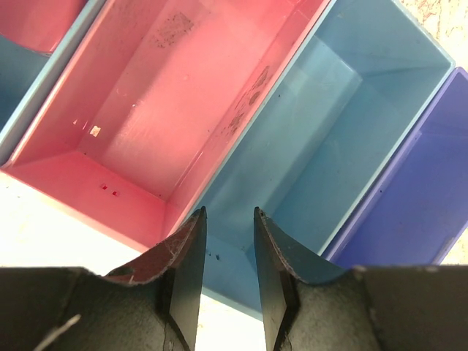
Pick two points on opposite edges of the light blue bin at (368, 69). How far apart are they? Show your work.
Actual size ≈ 17.6 cm
Edge pixels: (211, 294), (407, 14)
Size in the image = √((407 − 211)² + (294 − 14)²) = 342 px
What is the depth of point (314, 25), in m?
0.13
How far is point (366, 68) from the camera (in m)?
0.20
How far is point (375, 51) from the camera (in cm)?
17.7
